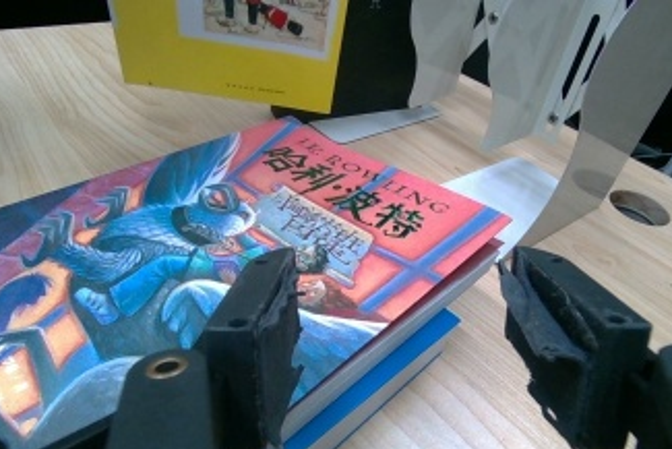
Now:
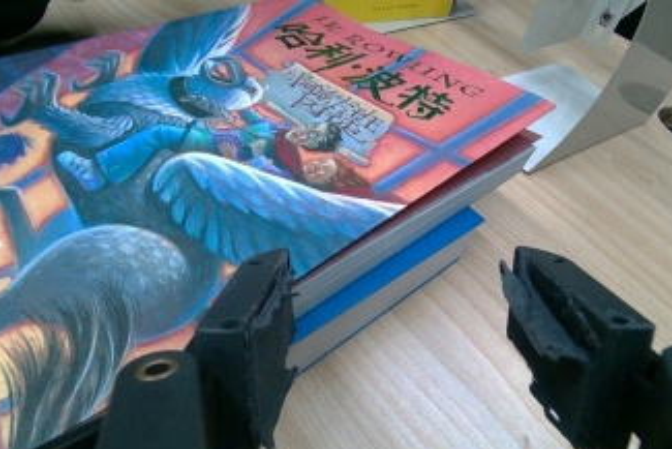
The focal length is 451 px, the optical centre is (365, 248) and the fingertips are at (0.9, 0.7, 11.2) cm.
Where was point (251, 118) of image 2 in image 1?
[246, 243]
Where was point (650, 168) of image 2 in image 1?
[607, 250]
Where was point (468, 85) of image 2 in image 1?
[435, 203]
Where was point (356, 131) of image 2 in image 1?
[341, 252]
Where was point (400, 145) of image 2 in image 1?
[380, 265]
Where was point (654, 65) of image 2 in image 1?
[602, 152]
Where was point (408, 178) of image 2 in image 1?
[389, 298]
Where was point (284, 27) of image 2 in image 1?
[271, 152]
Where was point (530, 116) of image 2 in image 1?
[492, 230]
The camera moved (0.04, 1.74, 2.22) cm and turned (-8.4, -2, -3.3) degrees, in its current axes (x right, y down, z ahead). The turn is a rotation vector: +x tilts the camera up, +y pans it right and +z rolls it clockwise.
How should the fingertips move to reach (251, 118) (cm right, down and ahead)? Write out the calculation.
In image 1: (246, 243)
Lens distortion: small
With the camera's turn undone = (246, 243) rotated by (8.4, 2, 3.3) degrees = (264, 170)
Parallax in y = 170 − 118 = 52 px
Pixels from centre = 170 − 248 = -78 px
Depth = (focal length × move down − pixels from centre × move ahead) / parallax = (451 × 1.74 − (-78) × 2.22) / 52 = (784.74 − (-173.16)) / 52 = 957.9 / 52 = 18.4 cm
Right of the camera = (x − centre x) × depth / focal length = (251 − 365) × 18.4 / 451 = -4.7 cm
Down from the camera = (y − centre y) × depth / focal length = (118 − 248) × 18.4 / 451 = -5.3 cm
From the fingertips = (right, down, depth) − fingertips = (-4.7, -5.3, 18.4) − (0.9, 0.7, 11.2) = (-5.6, -6.0, 7.2) cm
Between the fingers? no
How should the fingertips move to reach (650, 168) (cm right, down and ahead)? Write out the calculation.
In image 1: (607, 250)
Lens distortion: small
With the camera's turn undone = (607, 250) rotated by (8.4, 2, 3.3) degrees = (631, 198)
Parallax in y = 198 − 168 = 30 px
Pixels from centre = 198 − 248 = -50 px
Depth = (focal length × move down − pixels from centre × move ahead) / parallax = (451 × 1.74 − (-50) × 2.22) / 30 = (784.74 − (-111)) / 30 = 895.74 / 30 = 29.9 cm
Right of the camera ≈ 19.1 cm
Down from the camera ≈ -5.3 cm
From the fingertips = (right, down, depth) − fingertips = (19.1, -5.3, 29.9) − (0.9, 0.7, 11.2) = (18.2, -6.0, 18.7) cm
Between the fingers? no
